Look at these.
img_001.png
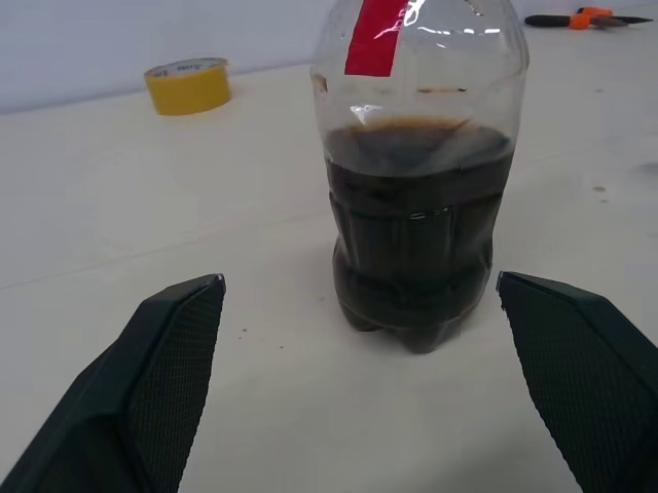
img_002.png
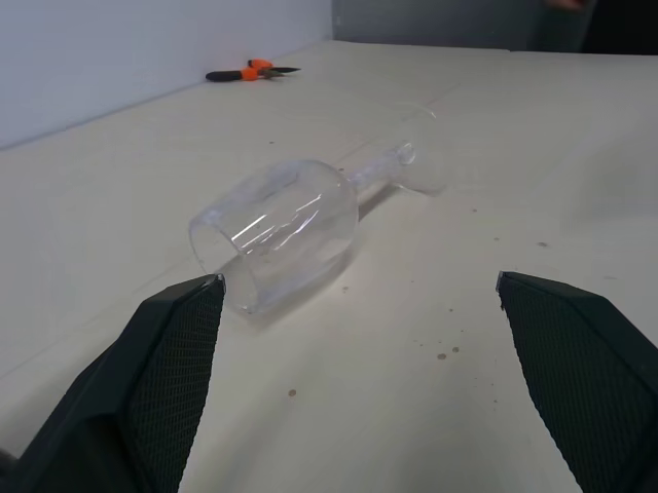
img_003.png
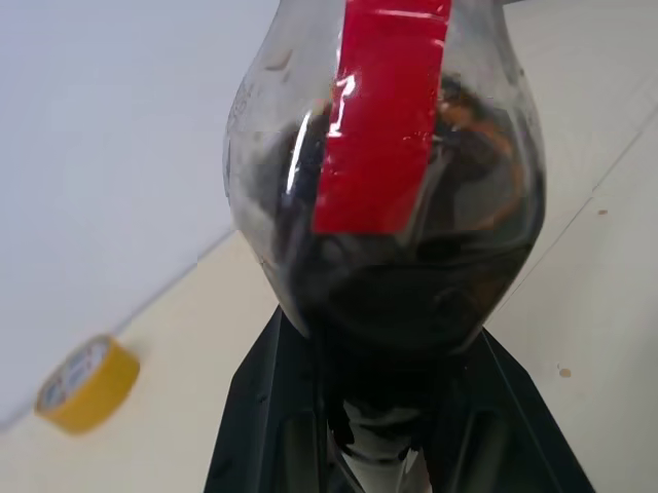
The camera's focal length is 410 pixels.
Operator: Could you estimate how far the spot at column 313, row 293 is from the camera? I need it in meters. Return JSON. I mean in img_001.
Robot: {"value_m": 0.177}
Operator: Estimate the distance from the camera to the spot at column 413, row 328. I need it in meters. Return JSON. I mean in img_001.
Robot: {"value_m": 0.145}
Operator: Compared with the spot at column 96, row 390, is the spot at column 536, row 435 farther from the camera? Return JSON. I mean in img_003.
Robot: {"value": false}
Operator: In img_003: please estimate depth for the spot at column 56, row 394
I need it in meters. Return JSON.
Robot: {"value_m": 0.349}
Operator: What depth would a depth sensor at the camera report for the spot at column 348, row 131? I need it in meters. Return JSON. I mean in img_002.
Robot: {"value_m": 0.429}
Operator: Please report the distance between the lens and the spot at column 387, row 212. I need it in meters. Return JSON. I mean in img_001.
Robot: {"value_m": 0.122}
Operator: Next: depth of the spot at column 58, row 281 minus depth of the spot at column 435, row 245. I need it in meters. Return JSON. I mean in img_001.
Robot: {"value_m": 0.075}
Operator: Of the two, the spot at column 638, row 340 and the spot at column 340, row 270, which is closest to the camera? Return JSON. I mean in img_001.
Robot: {"value": "spot at column 638, row 340"}
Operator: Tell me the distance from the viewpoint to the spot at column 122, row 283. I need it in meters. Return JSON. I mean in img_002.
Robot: {"value_m": 0.250}
